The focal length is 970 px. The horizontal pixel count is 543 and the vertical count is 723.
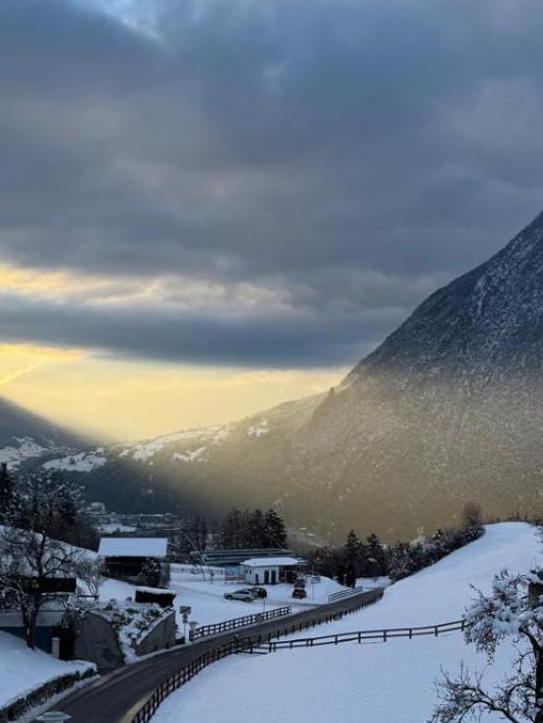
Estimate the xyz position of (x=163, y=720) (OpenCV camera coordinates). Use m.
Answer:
(-5.24, 17.45, 44.91)

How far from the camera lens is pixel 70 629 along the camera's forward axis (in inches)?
2496

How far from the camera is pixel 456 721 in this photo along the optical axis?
3955cm

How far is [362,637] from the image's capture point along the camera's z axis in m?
66.2

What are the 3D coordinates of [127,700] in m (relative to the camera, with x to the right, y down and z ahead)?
(-7.78, 18.42, 50.18)

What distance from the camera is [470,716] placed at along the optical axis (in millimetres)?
41468

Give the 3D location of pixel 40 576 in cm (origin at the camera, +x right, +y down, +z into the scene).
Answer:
(-1524, 1428, 6186)

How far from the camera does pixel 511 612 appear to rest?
29624 millimetres

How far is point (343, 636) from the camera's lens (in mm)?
66263

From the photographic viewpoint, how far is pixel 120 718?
1777 inches

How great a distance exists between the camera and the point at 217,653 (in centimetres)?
6835

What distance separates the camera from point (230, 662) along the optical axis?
65240 millimetres
